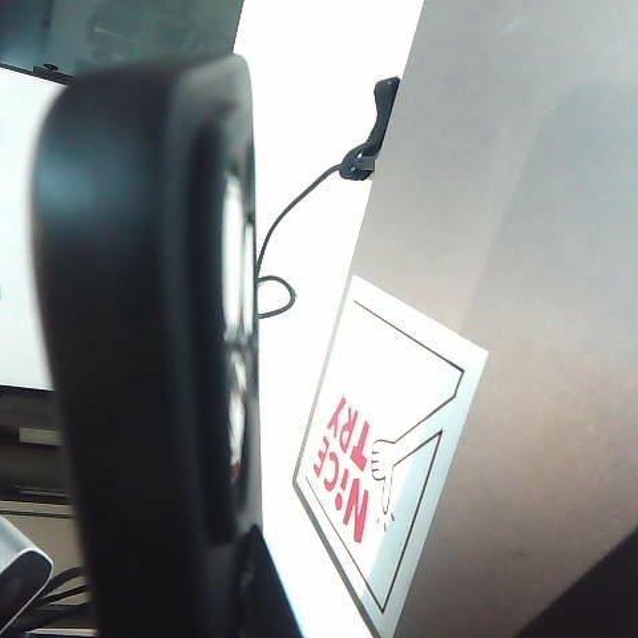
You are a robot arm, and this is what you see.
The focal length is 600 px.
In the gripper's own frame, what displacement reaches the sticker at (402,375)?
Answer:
4.7 centimeters right, then 3.4 centimeters down, then 9.2 centimeters forward
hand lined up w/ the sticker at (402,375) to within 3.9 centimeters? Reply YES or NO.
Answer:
NO
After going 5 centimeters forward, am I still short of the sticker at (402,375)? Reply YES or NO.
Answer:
YES
